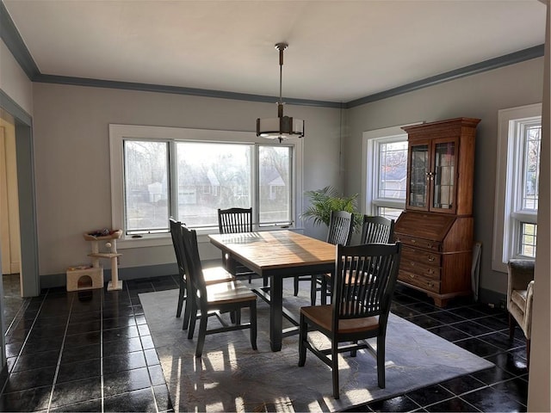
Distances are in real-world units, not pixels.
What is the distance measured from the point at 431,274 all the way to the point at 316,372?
6.78ft

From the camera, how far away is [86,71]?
4375 millimetres

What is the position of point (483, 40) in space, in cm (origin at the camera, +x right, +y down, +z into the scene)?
(184, -147, 338)

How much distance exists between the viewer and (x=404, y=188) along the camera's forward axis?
17.5ft

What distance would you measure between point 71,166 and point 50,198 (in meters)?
0.46

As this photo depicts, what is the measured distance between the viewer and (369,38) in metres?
3.31

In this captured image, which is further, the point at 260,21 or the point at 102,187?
the point at 102,187

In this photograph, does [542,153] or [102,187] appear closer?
[542,153]

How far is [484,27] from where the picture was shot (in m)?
3.08

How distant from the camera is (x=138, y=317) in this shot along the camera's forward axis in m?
3.72

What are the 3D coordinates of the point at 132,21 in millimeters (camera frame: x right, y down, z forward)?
(-1110, -1437, 2955)

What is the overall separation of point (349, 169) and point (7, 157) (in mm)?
5027

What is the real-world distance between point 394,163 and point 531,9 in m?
2.92

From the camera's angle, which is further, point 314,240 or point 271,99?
point 271,99

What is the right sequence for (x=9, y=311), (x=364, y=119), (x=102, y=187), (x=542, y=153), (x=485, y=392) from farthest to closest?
1. (x=364, y=119)
2. (x=102, y=187)
3. (x=9, y=311)
4. (x=485, y=392)
5. (x=542, y=153)

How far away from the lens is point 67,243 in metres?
4.76

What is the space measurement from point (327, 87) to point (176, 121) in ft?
6.86

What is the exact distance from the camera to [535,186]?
3.80m

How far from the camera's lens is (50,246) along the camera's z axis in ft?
15.4

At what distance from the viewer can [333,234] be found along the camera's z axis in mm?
4262

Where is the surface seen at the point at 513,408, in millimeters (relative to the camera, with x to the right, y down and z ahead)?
(1427, 1210, 2287)

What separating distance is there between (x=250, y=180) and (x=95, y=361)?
11.3 ft

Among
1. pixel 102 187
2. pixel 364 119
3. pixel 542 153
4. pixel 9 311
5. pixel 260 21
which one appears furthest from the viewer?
pixel 364 119
